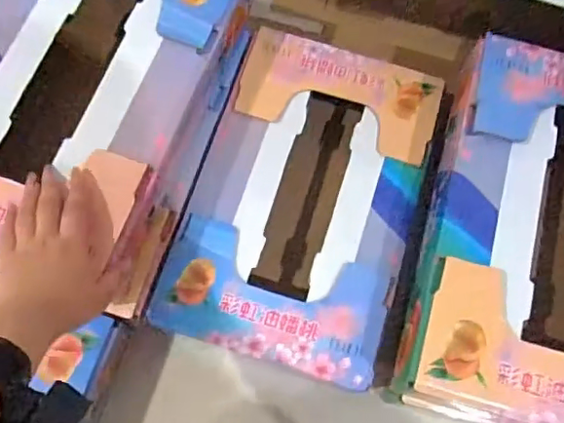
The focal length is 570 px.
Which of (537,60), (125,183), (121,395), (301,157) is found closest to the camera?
(125,183)

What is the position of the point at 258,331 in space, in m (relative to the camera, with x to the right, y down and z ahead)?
(-0.025, 0.131, 0.614)

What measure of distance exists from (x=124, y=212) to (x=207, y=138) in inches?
6.92

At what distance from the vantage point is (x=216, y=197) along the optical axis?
0.66m

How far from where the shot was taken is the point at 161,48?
601mm

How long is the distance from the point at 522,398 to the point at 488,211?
18.0cm

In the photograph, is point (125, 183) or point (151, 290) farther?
point (151, 290)

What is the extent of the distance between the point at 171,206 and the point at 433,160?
0.32 metres

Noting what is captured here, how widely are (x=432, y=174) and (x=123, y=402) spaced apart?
457mm

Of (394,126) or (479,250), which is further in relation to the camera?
(394,126)

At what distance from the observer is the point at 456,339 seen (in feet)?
1.71

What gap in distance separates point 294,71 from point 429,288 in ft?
1.04

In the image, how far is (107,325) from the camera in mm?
605

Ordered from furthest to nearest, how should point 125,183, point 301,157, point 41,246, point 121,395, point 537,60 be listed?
point 301,157 > point 121,395 > point 537,60 > point 125,183 > point 41,246

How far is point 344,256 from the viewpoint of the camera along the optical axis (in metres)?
0.64

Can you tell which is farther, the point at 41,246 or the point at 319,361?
the point at 319,361

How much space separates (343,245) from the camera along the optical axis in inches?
25.48

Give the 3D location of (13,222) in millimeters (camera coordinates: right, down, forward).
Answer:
(-237, 10, 504)

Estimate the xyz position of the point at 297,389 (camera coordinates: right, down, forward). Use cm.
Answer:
(1.9, 21.4, 68.1)

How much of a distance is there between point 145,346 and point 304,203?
26.8 centimetres

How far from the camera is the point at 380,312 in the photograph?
24.40 inches

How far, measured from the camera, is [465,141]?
1.921 ft

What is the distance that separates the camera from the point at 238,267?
2.081 ft
